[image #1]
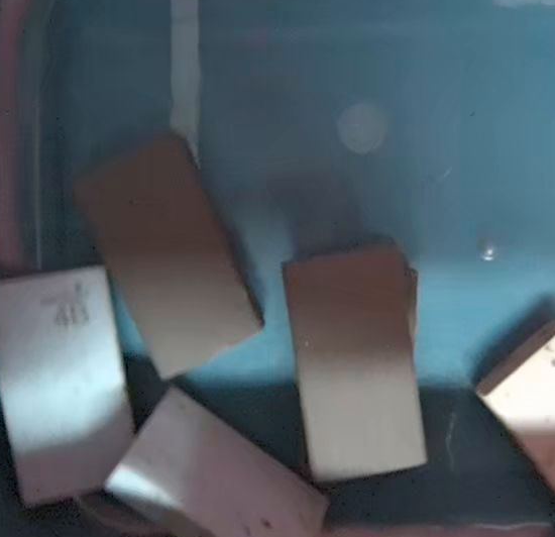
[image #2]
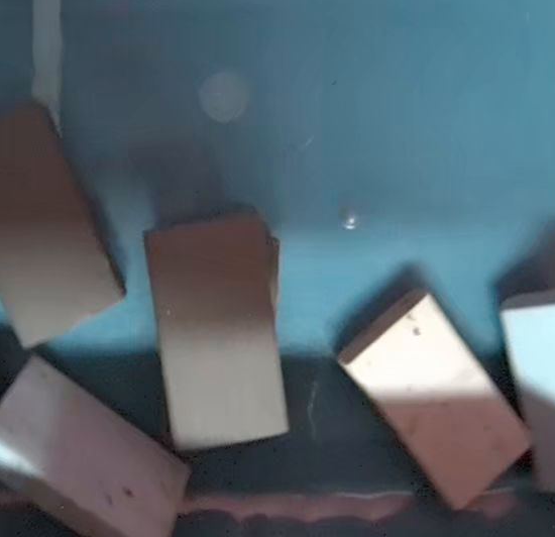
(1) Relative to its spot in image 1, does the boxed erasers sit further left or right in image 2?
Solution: left
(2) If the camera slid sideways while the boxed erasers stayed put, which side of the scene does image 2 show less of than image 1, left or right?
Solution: left
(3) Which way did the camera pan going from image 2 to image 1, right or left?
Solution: left
